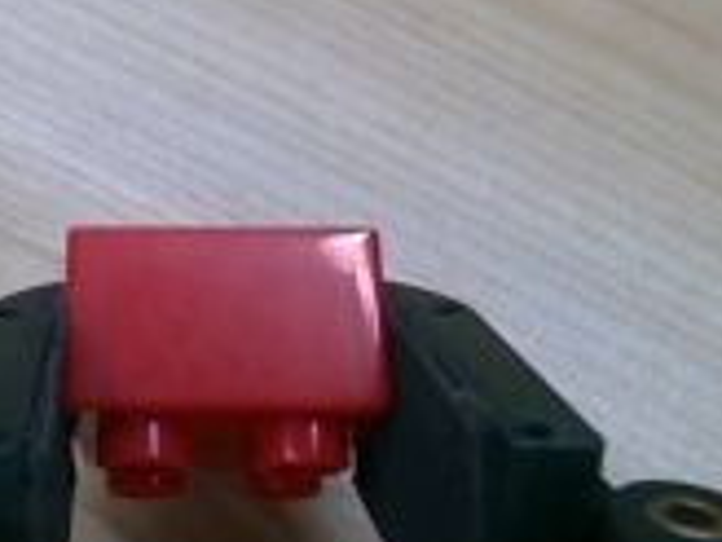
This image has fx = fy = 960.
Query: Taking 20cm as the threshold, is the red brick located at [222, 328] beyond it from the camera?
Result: No.
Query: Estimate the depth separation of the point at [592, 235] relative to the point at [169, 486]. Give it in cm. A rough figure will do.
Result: That's about 6cm.
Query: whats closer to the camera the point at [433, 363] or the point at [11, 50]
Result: The point at [433, 363] is closest.
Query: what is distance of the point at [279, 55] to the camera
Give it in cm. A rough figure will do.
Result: The depth is 15cm.
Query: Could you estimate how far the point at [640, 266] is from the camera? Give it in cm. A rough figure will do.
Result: 15cm from the camera.
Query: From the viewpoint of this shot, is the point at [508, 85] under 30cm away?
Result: Yes.
